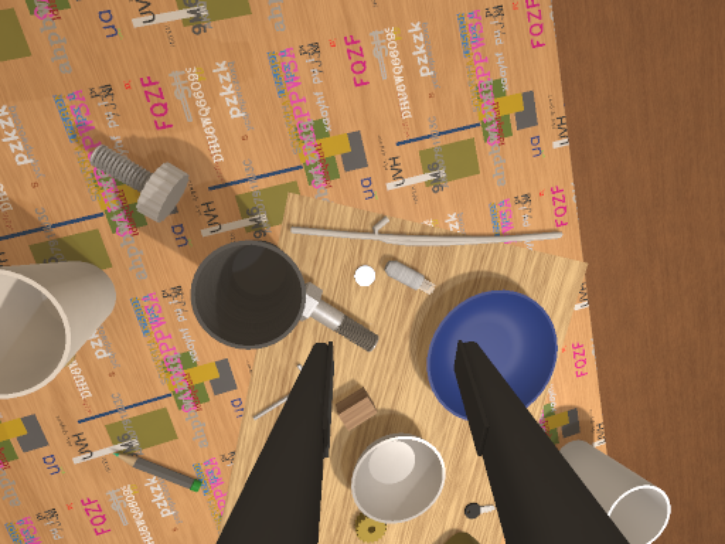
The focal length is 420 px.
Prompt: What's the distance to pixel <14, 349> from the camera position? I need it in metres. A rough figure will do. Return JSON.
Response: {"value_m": 0.32}

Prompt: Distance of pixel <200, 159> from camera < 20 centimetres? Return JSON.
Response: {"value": false}

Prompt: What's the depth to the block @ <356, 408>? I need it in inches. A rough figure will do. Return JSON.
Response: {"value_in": 16}

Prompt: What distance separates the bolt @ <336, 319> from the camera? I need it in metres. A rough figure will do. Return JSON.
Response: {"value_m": 0.40}

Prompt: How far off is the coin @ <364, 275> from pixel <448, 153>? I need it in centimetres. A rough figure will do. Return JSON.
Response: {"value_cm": 15}

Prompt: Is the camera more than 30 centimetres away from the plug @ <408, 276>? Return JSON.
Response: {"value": true}

